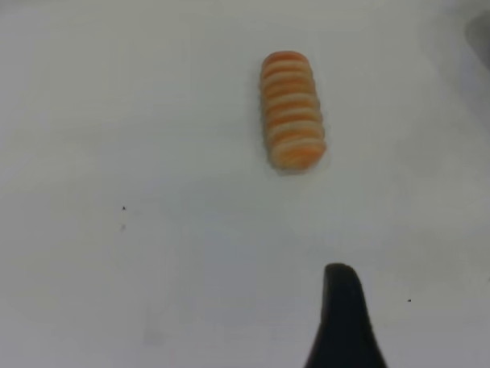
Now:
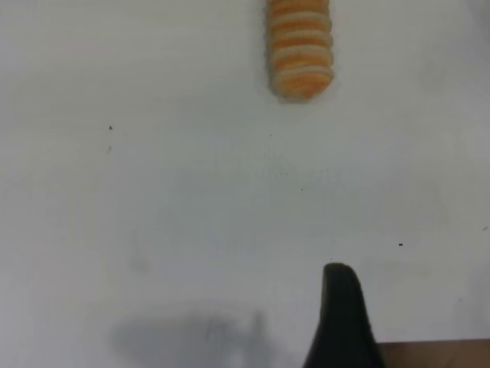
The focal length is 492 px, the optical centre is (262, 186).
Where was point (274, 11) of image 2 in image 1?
[267, 96]
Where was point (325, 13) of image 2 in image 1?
[313, 93]
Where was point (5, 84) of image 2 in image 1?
[25, 175]
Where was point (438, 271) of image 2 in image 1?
[448, 325]
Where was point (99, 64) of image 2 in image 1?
[112, 152]
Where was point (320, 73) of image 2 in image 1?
[314, 144]
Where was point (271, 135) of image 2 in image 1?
[273, 204]
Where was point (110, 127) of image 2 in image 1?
[123, 208]
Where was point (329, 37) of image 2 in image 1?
[319, 114]
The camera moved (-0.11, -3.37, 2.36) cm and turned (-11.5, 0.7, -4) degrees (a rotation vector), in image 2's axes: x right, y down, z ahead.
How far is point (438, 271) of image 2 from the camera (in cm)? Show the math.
Match in image 1: (448, 325)
Lens distortion: small
Corrected for the turn = (448, 325) rotated by (11.5, -0.7, 4) degrees = (428, 234)
Disparity in y = 234 - 271 = -37 px
Pixels from centre = 234 - 186 = 48 px
Depth = (focal length · move down - pixels from centre · move ahead) / disparity = (492 · (-3.37) - 48 · 2.36) / (-37) = (-1658.04 - 113.28) / (-37) = -1771.32 / (-37) = 47.9 cm
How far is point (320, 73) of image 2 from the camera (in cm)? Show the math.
Match in image 1: (314, 144)
Lens distortion: small
Corrected for the turn = (314, 144) rotated by (11.5, -0.7, 4) degrees = (316, 45)
Disparity in y = 45 - 73 = -28 px
Pixels from centre = 45 - 186 = -141 px
Depth = (focal length · move down - pixels from centre · move ahead) / disparity = (492 · (-3.37) - (-141) · 2.36) / (-28) = (-1658.04 - (-332.76)) / (-28) = -1325.28 / (-28) = 47.3 cm
